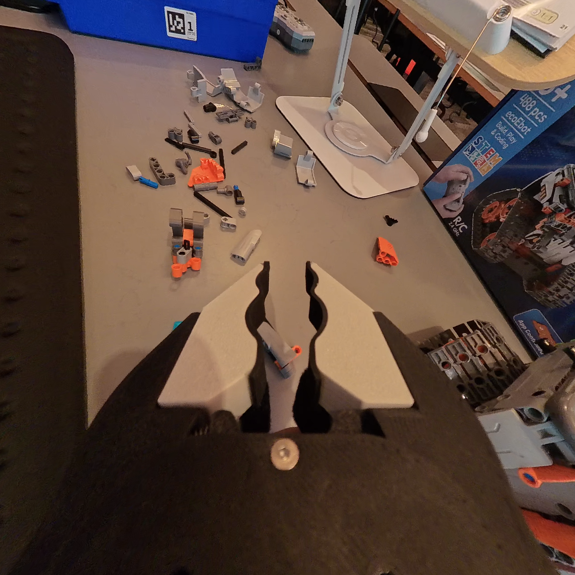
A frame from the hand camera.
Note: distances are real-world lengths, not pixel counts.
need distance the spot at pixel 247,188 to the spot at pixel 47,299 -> Approximately 20.0 centimeters
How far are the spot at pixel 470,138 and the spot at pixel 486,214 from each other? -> Approximately 10.4 centimeters
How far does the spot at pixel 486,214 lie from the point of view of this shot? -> Approximately 30.3 centimeters
